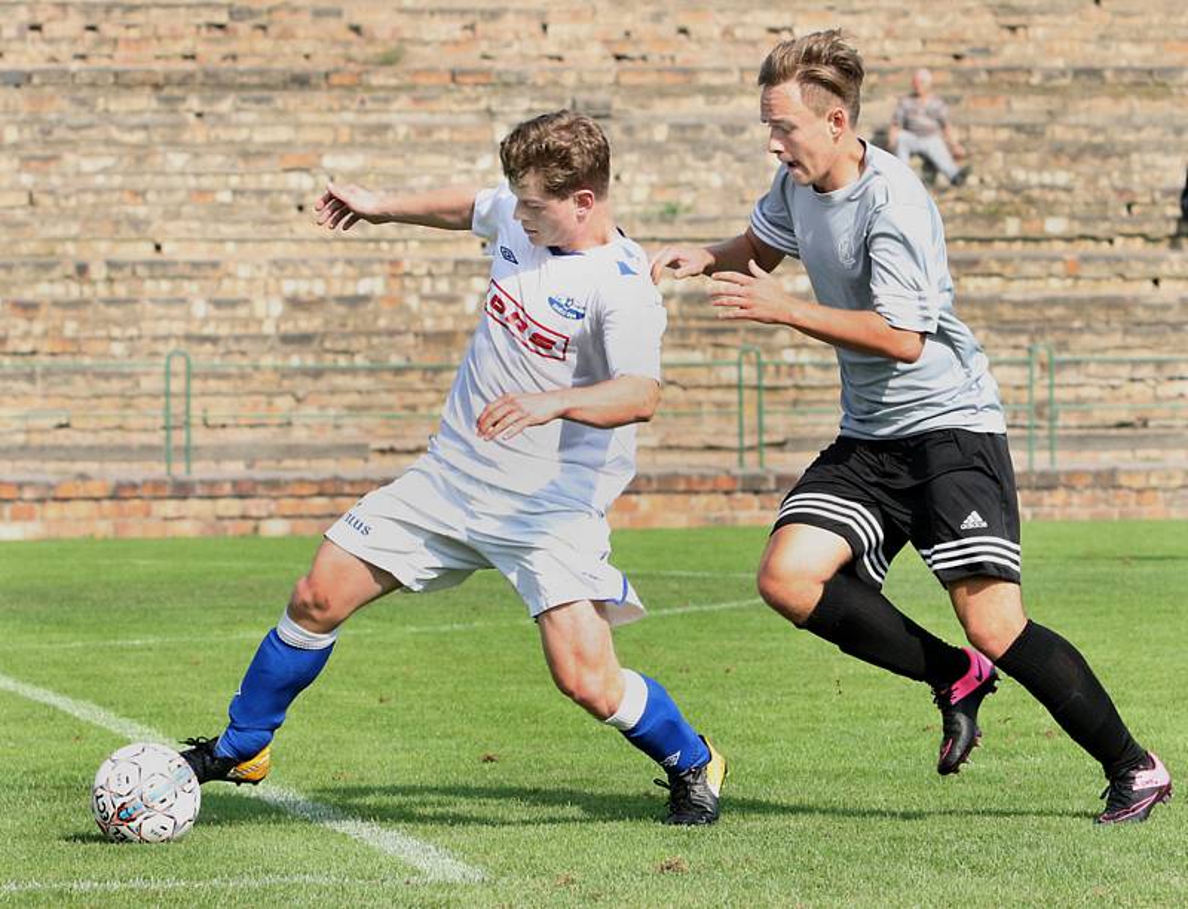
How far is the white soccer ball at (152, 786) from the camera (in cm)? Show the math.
Edge pixels: (90, 793), (201, 793)
True span ≈ 32.3 cm
Span in the image = 201 - 90 = 111 px
Focal length ≈ 4570 px
Depth = focal length · true span / span in the image = 4570 · 32.3 / 111 = 1329.8 cm
